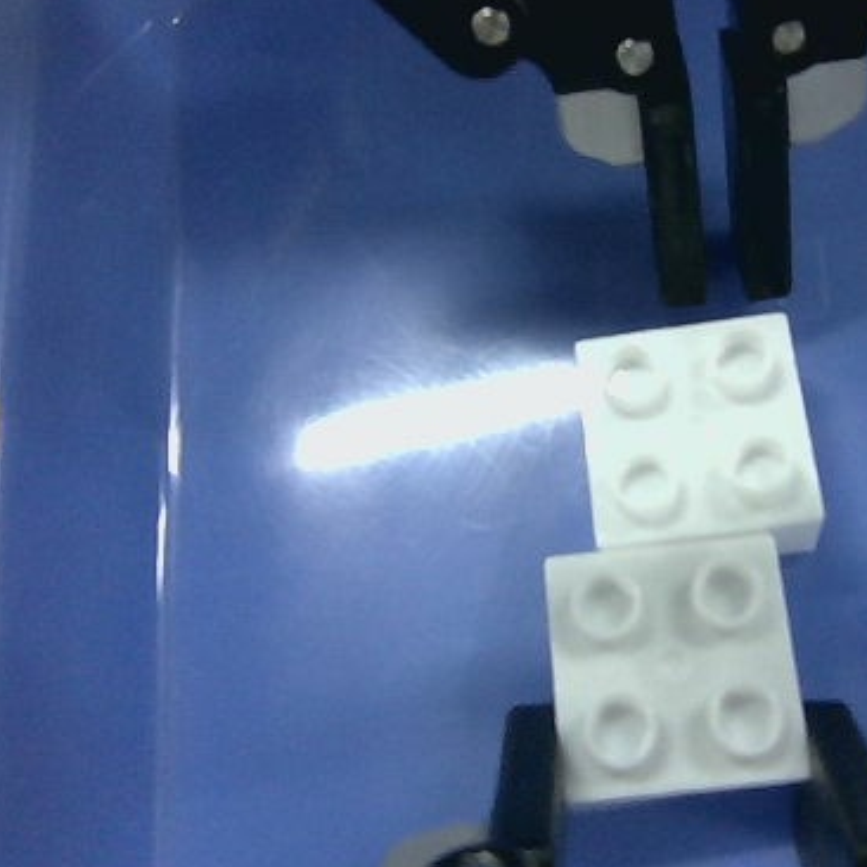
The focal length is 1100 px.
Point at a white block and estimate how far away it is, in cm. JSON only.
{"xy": [678, 702], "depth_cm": 13.9}
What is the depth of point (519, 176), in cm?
19.4
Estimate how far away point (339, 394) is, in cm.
18.3
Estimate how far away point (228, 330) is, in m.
0.189
